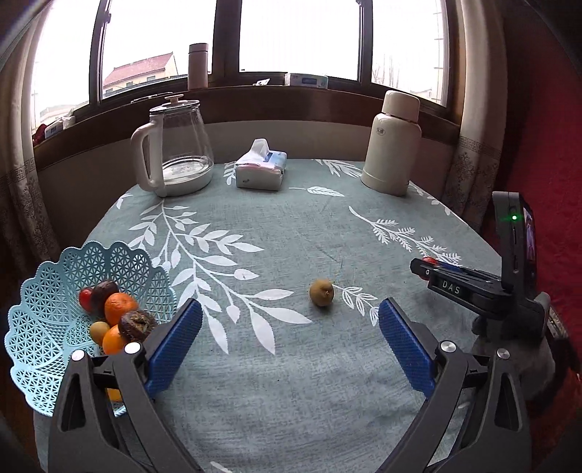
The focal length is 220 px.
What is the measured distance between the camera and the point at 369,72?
65.9cm

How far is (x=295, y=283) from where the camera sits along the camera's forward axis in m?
0.26

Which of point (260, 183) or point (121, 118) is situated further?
point (121, 118)

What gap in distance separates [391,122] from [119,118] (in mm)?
769

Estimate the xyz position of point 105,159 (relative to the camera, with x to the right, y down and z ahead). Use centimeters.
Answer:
(-61.7, -26.7, 52.5)

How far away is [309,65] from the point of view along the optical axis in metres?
0.67

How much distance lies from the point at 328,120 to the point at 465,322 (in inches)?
26.76

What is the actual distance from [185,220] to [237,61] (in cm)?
64.6

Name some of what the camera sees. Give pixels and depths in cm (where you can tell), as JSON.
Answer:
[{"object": "small yellow-brown fruit", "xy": [321, 292], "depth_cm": 22.3}, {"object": "glass kettle", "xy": [174, 145]}, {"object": "light blue lattice basket", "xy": [43, 313]}, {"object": "cream thermos", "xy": [393, 145], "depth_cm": 42.7}, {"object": "tomato", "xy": [429, 260]}, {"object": "tissue pack", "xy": [260, 169], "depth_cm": 42.3}]

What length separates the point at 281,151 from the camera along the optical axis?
0.69 meters

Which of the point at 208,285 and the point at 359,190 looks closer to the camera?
the point at 208,285

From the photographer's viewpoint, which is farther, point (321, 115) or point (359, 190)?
point (321, 115)

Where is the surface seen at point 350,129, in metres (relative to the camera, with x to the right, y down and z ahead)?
(0.209, -0.379, 0.690)

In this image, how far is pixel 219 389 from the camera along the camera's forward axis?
0.485 feet

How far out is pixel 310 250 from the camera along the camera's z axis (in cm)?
30.5

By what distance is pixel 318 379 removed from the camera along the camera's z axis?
163 millimetres

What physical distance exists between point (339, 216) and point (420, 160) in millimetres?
711

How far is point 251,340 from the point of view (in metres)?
0.19
